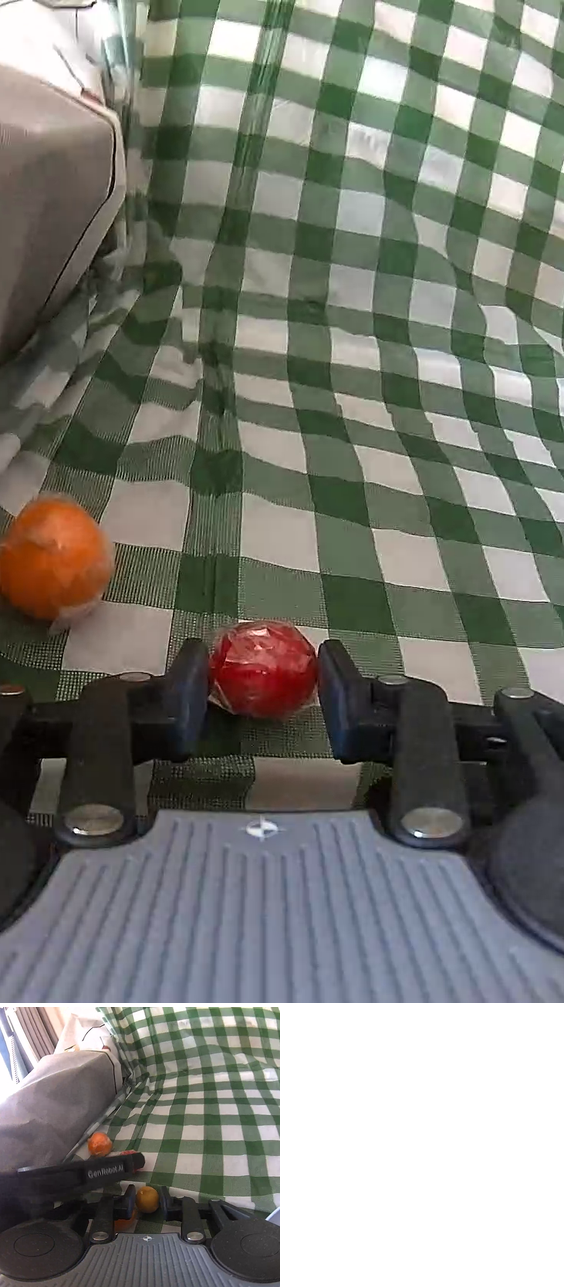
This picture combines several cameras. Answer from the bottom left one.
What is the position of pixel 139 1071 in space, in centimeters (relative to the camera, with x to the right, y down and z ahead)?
(-0.3, -20.4, 40.2)

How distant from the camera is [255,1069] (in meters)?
0.260

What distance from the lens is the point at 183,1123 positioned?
24.8 cm

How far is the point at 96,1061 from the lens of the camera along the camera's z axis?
274mm

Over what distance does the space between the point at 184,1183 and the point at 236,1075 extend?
277 millimetres

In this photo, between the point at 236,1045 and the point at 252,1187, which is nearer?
the point at 252,1187

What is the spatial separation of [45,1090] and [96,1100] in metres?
0.111

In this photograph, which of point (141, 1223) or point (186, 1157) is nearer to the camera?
point (141, 1223)

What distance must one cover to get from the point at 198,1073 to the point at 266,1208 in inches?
12.45

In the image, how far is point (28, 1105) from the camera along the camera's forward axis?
189mm

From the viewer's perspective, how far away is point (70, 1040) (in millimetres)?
432

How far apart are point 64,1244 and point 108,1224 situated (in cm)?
2.3

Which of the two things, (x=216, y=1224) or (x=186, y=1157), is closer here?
(x=216, y=1224)

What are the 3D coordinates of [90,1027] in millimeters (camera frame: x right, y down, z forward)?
(-167, -389, 399)

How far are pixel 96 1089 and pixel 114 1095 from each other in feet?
0.218

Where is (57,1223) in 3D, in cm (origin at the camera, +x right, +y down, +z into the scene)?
(-3.8, 3.5, 6.1)

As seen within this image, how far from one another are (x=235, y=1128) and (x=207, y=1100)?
8.9 cm

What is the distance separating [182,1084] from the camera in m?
0.334

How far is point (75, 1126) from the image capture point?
10.14 inches

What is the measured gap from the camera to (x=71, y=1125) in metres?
0.248

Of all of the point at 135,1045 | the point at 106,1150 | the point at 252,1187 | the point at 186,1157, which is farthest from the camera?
the point at 135,1045

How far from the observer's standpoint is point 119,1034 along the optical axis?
14.27 inches

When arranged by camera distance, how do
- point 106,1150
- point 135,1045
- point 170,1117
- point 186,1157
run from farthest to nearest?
point 135,1045, point 170,1117, point 106,1150, point 186,1157
